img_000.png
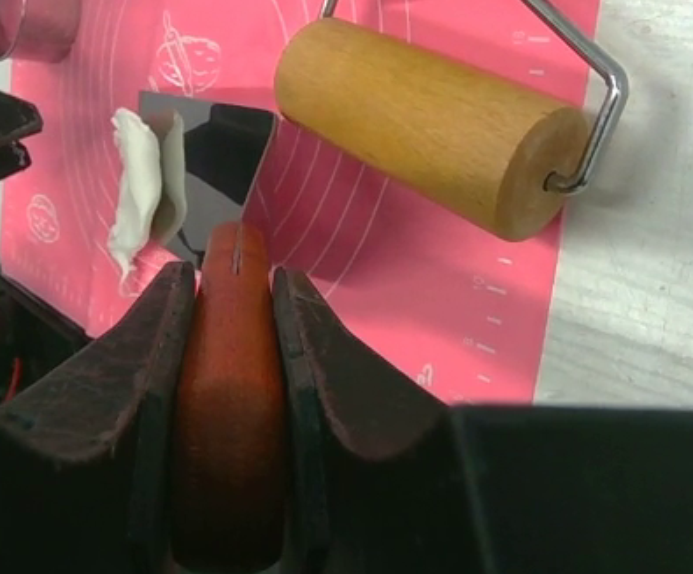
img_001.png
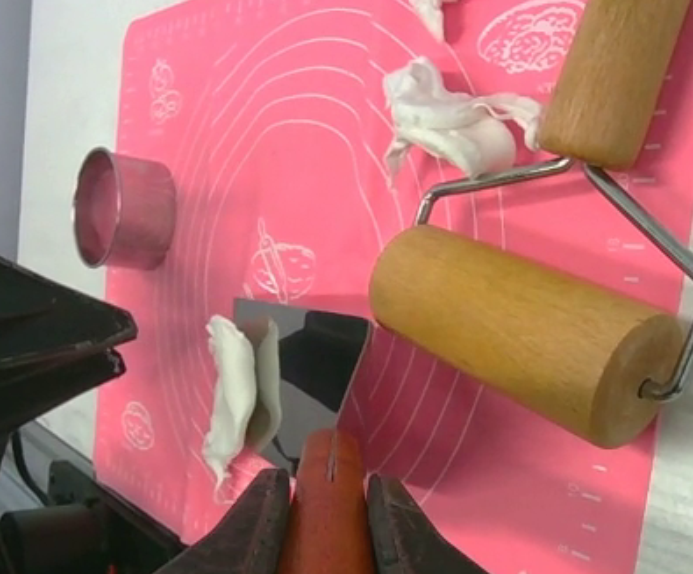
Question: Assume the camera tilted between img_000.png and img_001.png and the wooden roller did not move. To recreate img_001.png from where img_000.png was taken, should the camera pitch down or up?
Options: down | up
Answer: up

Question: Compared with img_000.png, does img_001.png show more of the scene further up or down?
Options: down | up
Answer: up

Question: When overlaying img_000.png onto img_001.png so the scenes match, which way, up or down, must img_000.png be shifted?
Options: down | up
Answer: down

